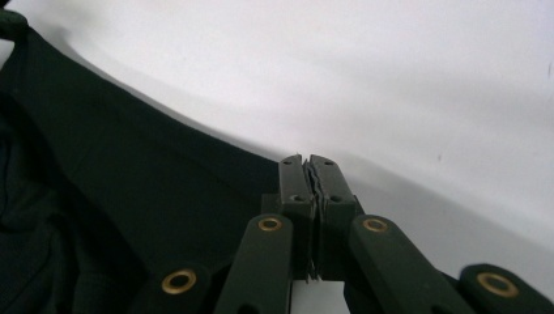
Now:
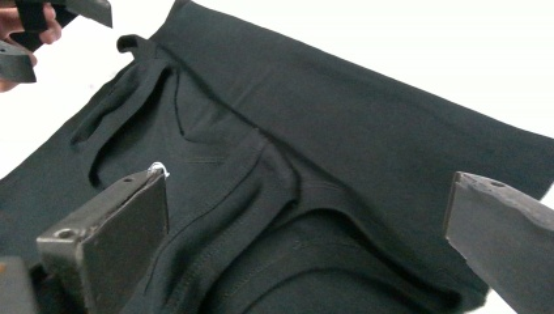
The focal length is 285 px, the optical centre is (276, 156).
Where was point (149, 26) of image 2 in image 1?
out of view
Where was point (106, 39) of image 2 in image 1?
out of view
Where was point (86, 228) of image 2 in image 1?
on the gripper
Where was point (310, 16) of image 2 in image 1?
out of view
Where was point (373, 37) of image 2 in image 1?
out of view
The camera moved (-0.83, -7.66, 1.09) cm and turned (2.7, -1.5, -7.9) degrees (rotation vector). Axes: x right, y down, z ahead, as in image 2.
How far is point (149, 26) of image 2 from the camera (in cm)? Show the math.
Match in image 1: out of view, so can't triangulate
Depth ≈ 34.9 cm
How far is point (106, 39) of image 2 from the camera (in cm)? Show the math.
Match in image 1: out of view, so can't triangulate
Depth ≈ 37.1 cm
